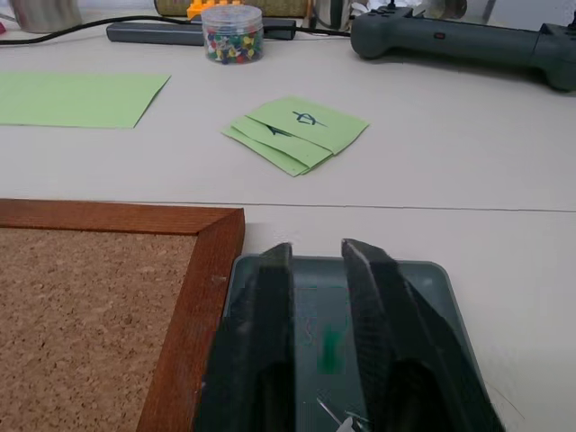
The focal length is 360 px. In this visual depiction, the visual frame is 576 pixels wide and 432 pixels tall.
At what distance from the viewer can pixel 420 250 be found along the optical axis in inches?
6.68

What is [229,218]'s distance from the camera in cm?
16.9

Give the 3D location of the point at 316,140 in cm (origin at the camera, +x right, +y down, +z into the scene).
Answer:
(2.4, -5.2, 24.0)

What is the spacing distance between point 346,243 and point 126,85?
28.7 centimetres

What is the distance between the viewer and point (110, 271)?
0.15 m

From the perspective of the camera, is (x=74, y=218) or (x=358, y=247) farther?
(x=74, y=218)

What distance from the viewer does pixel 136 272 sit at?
0.485 ft

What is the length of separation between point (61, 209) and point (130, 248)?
0.05 metres

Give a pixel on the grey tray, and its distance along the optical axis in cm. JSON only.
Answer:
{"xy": [442, 298], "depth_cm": 14.1}

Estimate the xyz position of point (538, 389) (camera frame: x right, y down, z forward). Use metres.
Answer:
(0.090, 0.060, 0.122)

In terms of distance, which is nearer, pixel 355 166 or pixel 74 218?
pixel 74 218

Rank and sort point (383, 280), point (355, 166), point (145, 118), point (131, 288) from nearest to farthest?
point (383, 280)
point (131, 288)
point (355, 166)
point (145, 118)

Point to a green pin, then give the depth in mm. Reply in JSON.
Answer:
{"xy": [330, 349], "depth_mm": 125}

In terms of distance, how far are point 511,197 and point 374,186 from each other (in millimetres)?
79

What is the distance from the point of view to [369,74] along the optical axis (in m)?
0.34

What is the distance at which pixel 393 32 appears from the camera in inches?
13.35

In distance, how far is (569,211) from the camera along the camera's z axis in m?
0.19

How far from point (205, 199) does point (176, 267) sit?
0.06m

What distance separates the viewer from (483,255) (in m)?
0.17
